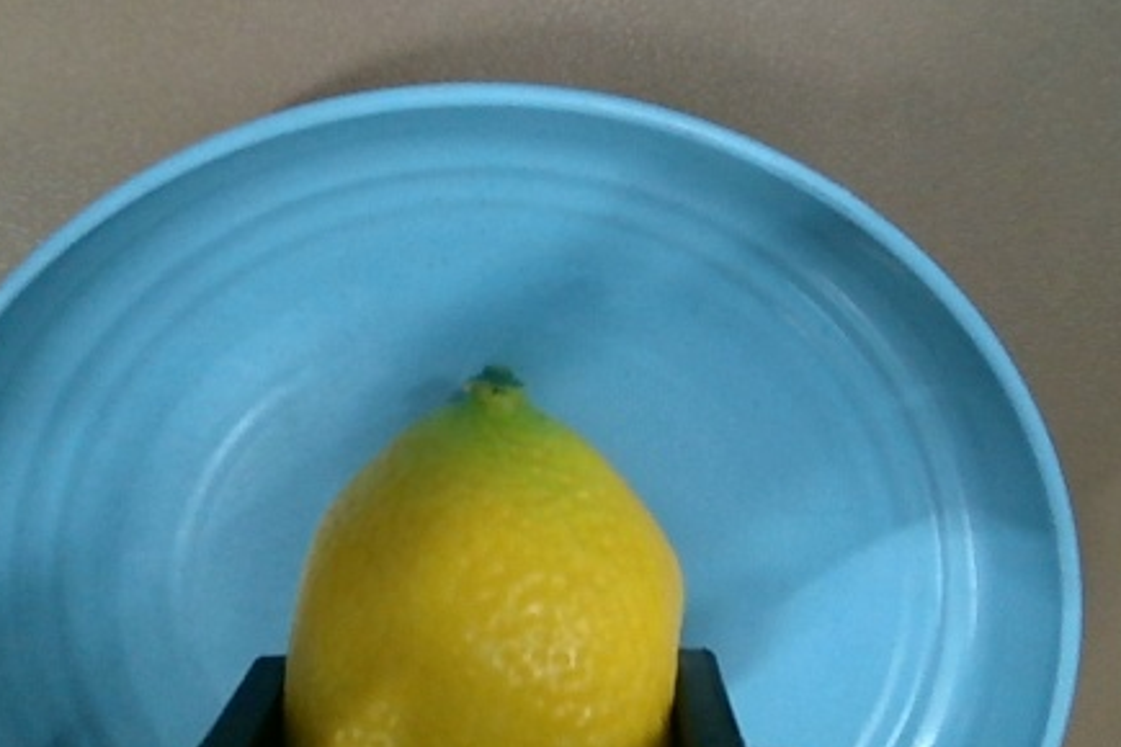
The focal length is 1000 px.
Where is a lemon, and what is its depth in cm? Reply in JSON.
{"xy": [488, 596], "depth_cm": 12.6}
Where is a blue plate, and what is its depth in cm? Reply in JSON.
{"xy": [140, 428], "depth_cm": 16.0}
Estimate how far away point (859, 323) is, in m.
0.16
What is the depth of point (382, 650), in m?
0.13
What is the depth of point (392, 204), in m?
0.15
